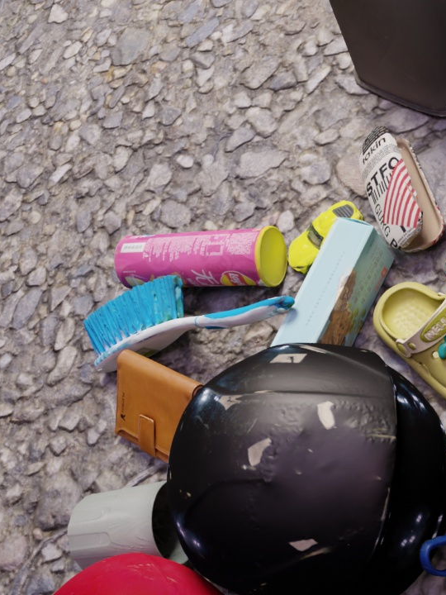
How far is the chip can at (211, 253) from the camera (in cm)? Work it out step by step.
Opposite edges: (113, 257), (287, 256)
Actual span across the view: about 21.3 cm
Span in the image = sqrt((287 - 113)^2 + (257 - 256)^2) = 174 px
Focal length: about 760 px
Distance = focal length * actual span / span in the image = 760 * 21.3 / 174 = 93.0 cm
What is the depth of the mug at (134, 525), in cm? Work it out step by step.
Opposite edges: (66, 528), (175, 528)
Actual span across the view: about 11.3 cm
Span in the image = 175 - 66 = 109 px
Distance = focal length * actual span / span in the image = 760 * 11.3 / 109 = 78.8 cm
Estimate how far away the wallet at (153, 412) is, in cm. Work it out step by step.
Opposite edges: (163, 365), (128, 440)
Actual span across the view: about 9.4 cm
Span in the image = sqrt((163 - 128)^2 + (440 - 365)^2) = 83 px
Distance = focal length * actual span / span in the image = 760 * 9.4 / 83 = 86.1 cm
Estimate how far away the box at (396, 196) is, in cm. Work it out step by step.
Opposite edges: (371, 131), (423, 250)
Actual span across the view: about 15.0 cm
Span in the image = sqrt((423 - 371)^2 + (250 - 131)^2) = 130 px
Distance = focal length * actual span / span in the image = 760 * 15.0 / 130 = 87.7 cm
